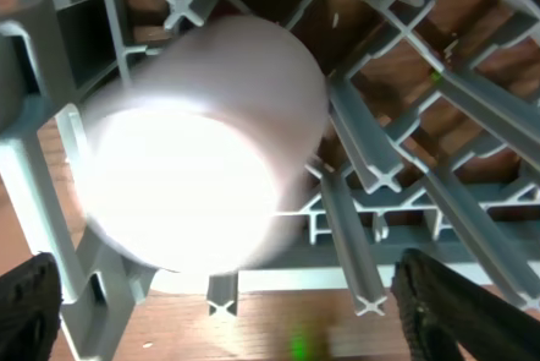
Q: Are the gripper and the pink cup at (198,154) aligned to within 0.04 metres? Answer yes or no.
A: Yes.
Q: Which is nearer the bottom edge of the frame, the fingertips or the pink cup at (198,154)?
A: The fingertips.
